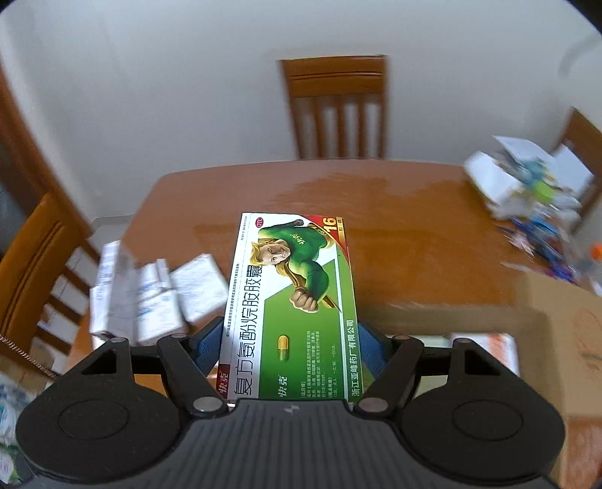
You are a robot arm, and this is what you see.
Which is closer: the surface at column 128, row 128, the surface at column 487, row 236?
the surface at column 487, row 236

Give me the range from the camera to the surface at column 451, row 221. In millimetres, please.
about 433 mm

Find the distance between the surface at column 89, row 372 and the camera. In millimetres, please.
about 64 mm

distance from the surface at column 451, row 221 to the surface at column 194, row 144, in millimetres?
about 1155 mm

